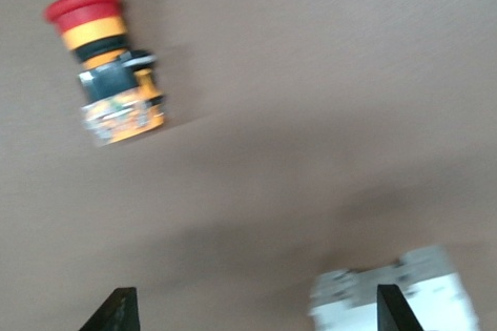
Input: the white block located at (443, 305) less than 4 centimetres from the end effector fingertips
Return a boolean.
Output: False
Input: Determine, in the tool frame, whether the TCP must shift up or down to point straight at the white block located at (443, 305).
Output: Down
